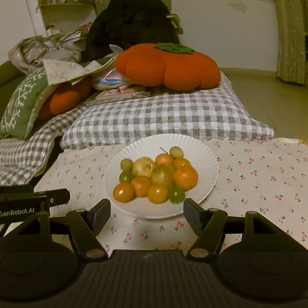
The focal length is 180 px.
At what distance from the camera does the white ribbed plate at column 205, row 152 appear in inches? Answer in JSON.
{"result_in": 13.1}
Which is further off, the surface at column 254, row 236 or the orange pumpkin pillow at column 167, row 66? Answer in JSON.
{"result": "orange pumpkin pillow at column 167, row 66"}
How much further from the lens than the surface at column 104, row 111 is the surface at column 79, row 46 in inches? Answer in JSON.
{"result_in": 24.3}
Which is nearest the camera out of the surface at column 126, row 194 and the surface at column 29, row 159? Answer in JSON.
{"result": "surface at column 126, row 194"}
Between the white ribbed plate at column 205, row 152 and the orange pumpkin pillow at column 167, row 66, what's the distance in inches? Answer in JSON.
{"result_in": 11.3}
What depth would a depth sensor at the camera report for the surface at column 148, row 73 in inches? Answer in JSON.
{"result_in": 18.5}
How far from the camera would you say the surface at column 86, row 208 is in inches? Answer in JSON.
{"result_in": 12.9}
